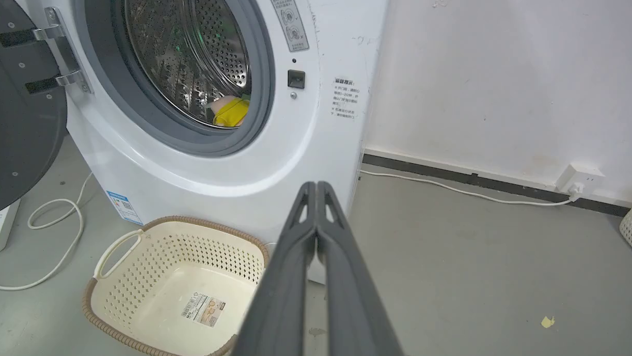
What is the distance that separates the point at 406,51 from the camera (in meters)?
0.724

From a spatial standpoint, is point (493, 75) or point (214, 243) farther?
point (493, 75)

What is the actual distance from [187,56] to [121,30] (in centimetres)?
15.0

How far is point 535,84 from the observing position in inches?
27.05

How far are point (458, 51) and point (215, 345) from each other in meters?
0.934

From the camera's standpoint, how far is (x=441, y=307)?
59.5 centimetres

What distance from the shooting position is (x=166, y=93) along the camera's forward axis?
524 millimetres

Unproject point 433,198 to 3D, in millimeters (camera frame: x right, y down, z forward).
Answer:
(402, 68, 866)

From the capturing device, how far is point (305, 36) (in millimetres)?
291

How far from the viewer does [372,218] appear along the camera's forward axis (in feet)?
2.589

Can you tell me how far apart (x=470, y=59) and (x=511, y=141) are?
30.7cm

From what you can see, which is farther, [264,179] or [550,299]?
[550,299]

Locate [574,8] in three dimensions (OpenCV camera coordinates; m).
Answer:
(0.619, -0.405, 0.565)

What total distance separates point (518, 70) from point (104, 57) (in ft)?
3.152

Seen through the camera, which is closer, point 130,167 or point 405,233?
point 130,167

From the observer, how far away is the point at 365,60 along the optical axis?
27.2 centimetres

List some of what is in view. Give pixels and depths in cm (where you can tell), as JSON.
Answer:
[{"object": "white cable", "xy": [445, 186]}, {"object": "cream basket", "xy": [172, 249], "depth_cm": 59.3}, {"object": "washing machine", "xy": [311, 135], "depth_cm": 34.8}, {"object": "plush laundry", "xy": [231, 110], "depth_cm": 59.6}, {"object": "socket", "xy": [579, 179], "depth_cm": 77.9}]

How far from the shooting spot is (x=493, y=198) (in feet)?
2.845
